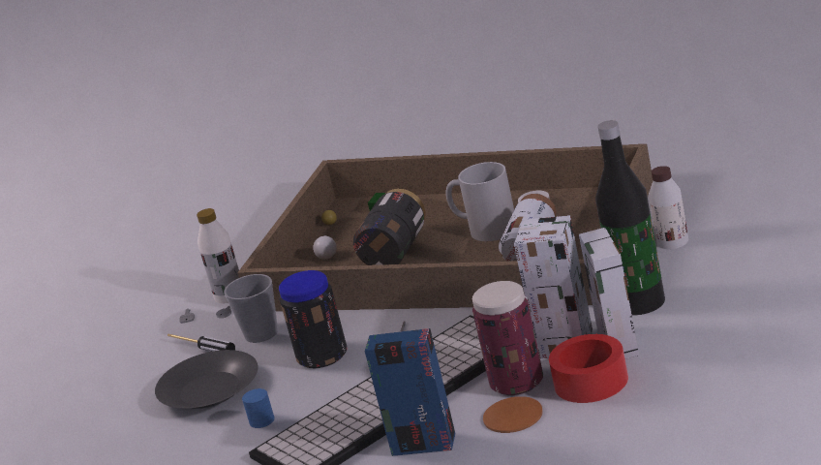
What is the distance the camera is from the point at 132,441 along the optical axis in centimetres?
289.2

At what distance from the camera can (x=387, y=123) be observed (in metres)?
3.749

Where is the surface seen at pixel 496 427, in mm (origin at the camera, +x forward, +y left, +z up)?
(2706, -120, -274)

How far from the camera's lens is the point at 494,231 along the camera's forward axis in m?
3.203

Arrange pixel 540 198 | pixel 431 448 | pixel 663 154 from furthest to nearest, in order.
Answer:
pixel 663 154 > pixel 540 198 > pixel 431 448

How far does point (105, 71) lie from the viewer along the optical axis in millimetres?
4354

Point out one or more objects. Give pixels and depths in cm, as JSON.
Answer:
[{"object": "jar", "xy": [389, 228], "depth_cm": 315.7}, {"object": "bottle", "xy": [628, 223], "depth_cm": 283.4}]

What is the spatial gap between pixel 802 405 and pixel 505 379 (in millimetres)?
424

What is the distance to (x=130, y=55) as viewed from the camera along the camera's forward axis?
4.410 meters

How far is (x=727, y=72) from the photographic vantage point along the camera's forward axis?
3622 millimetres

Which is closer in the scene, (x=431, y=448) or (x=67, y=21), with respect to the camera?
(x=431, y=448)

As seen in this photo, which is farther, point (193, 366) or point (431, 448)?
point (193, 366)

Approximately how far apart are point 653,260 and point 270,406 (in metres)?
0.611

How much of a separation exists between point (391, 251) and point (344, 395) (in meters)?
0.394

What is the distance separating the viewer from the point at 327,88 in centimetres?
397.6

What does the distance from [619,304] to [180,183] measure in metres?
1.217

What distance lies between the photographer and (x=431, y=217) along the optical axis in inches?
131.43

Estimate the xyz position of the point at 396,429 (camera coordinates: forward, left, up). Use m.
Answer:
(2.682, 0.020, -0.274)
